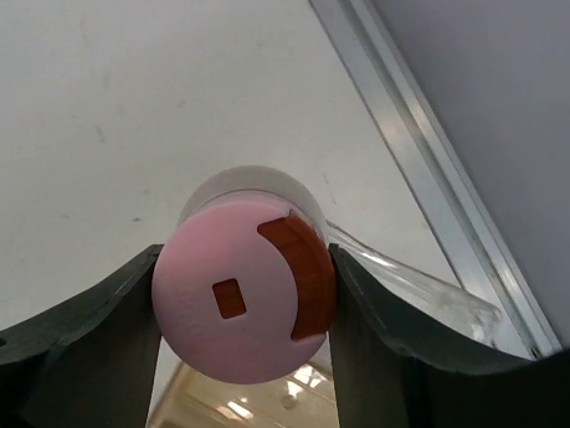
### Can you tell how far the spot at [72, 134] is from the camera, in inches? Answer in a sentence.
Seen from the camera, the spot at [72, 134] lies at a depth of 13.9 inches.

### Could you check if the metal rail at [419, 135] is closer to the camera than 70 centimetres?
Yep

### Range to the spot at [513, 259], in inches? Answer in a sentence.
From the viewpoint of this photo, the spot at [513, 259] is 15.5 inches away.

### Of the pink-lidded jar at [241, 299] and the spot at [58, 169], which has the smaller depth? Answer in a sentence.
Out of the pink-lidded jar at [241, 299] and the spot at [58, 169], closest to the camera is the pink-lidded jar at [241, 299].

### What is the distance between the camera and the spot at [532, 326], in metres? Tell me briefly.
The depth of the spot at [532, 326] is 0.387 metres.

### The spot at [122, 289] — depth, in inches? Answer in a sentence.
The z-distance from the camera to the spot at [122, 289] is 4.2 inches.

